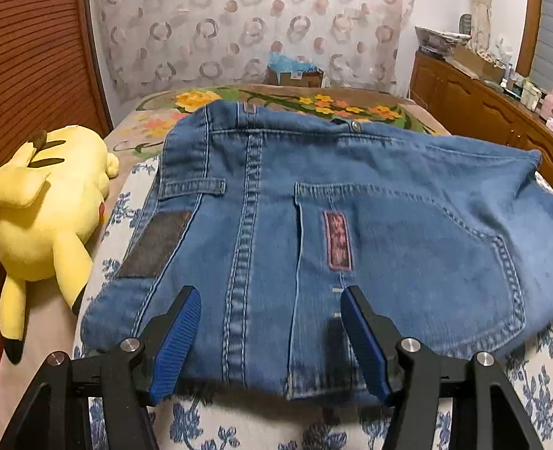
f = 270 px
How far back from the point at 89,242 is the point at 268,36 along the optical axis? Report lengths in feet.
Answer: 3.6 ft
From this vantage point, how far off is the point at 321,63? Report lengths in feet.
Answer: 5.5 ft
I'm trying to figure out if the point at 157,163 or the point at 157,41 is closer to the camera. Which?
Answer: The point at 157,163
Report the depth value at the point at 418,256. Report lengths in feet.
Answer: 0.5 ft
